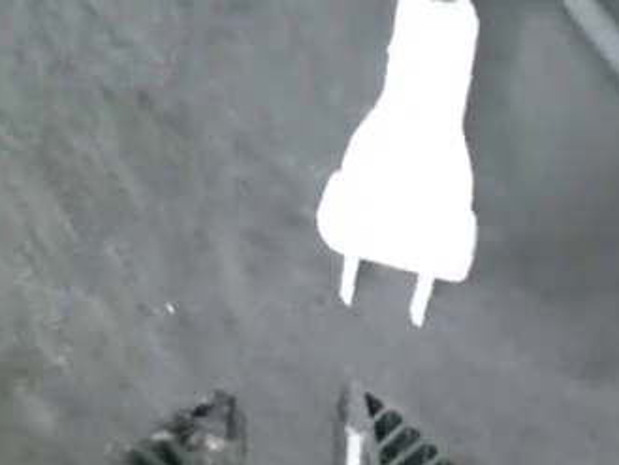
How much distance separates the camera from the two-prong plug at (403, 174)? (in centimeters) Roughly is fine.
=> The depth is 14 centimeters.
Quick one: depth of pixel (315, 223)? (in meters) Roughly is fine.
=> 0.15 meters.
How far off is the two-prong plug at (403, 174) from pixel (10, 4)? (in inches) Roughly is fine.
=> Around 3 inches, point to point.
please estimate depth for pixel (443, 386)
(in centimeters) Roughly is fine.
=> It's about 16 centimeters away.
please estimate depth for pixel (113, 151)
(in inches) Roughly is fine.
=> 6 inches or so.
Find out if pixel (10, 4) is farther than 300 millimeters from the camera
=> No
